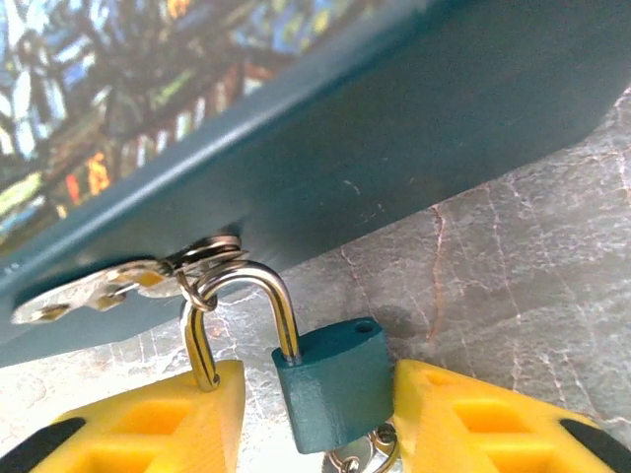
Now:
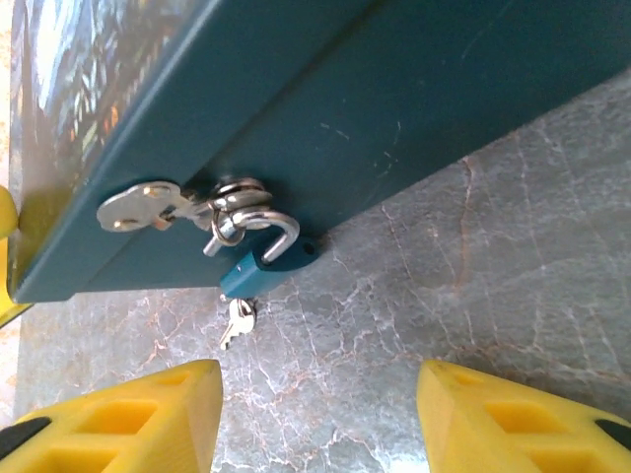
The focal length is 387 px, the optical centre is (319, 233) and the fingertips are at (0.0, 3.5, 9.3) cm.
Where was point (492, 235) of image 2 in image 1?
[466, 283]
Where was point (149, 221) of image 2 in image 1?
[84, 302]
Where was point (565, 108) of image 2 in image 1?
[531, 166]
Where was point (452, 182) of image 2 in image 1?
[421, 229]
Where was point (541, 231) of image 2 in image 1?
[515, 281]
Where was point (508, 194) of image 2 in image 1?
[480, 244]
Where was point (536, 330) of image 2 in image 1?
[515, 377]
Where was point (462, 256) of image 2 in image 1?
[436, 305]
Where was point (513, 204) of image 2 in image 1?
[486, 254]
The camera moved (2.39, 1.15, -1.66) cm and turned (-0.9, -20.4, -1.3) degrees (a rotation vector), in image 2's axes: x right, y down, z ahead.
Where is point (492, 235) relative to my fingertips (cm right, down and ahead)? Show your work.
Same point in image 1: (466, 283)
Lens distortion: small
Corrected for the turn = (466, 283) rotated by (0.9, 20.4, 1.3) degrees = (656, 294)
Parallax in x = 656 - 492 = 164 px
Pixels from centre = 656 - 319 = 337 px
Depth = (focal length * move right - pixels from centre * move ahead) / parallax = (387 * 2.39 - 337 * (-1.66)) / 164 = (924.93 - (-559.42)) / 164 = 1484.35 / 164 = 9.1 cm
Right of the camera = (x - centre x) * depth / focal length = (492 - 319) * 9.1 / 387 = 4.1 cm
Down from the camera = (y - centre y) * depth / focal length = (235 - 233) * 9.1 / 387 = 0.0 cm
Offset = (right, down, depth) - fingertips = (4.1, 0.0, 9.1) - (0.0, 3.5, 9.3) = (4.1, -3.5, -0.2) cm
Is that point where the fingertips would close? no
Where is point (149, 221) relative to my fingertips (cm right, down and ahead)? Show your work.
Same point in image 1: (84, 302)
Lens distortion: small
Corrected for the turn = (84, 302) rotated by (0.9, 20.4, 1.3) degrees = (244, 284)
Parallax in x = 244 - 149 = 95 px
Pixels from centre = 244 - 319 = -75 px
Depth = (focal length * move right - pixels from centre * move ahead) / parallax = (387 * 2.39 - (-75) * (-1.66)) / 95 = (924.93 - 124.5) / 95 = 800.43 / 95 = 8.4 cm
Right of the camera = (x - centre x) * depth / focal length = (149 - 319) * 8.4 / 387 = -3.7 cm
Down from the camera = (y - centre y) * depth / focal length = (221 - 233) * 8.4 / 387 = -0.3 cm
Offset = (right, down, depth) - fingertips = (-3.7, -0.3, 8.4) - (0.0, 3.5, 9.3) = (-3.7, -3.8, -0.9) cm
Is that point where the fingertips would close? no
